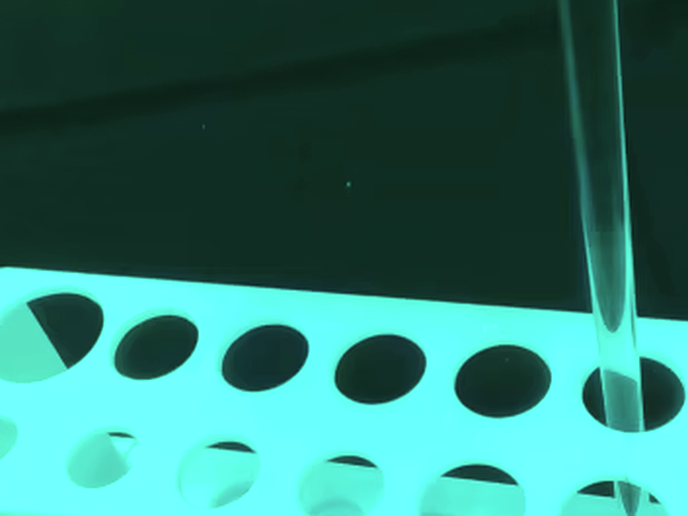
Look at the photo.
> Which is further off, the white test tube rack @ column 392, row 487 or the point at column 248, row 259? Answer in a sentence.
Checking the white test tube rack @ column 392, row 487 against the point at column 248, row 259, the farther from the camera turns out to be the point at column 248, row 259.
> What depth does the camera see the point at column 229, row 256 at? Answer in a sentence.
The point at column 229, row 256 has a depth from the camera of 0.434 meters.
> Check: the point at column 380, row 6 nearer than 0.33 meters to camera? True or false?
false
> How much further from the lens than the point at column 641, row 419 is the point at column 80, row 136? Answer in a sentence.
The distance from the camera to the point at column 80, row 136 minus the distance to the point at column 641, row 419 comes out to 0.250 meters.
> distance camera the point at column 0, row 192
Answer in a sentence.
The estimated depth of the point at column 0, row 192 from the camera is 0.481 meters.
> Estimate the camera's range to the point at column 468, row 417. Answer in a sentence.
The point at column 468, row 417 appears at a camera distance of 0.258 meters.
